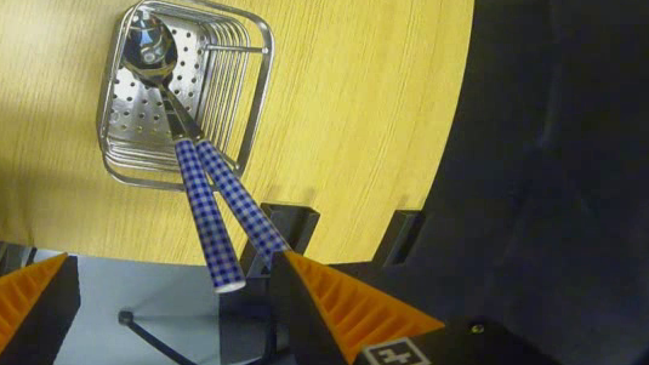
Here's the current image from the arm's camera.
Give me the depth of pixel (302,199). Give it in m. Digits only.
0.346
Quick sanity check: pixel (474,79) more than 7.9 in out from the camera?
Yes.
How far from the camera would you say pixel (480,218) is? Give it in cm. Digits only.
53.6
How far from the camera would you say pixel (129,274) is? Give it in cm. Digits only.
98.2
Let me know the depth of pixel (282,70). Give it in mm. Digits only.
290
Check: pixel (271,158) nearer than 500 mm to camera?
Yes.
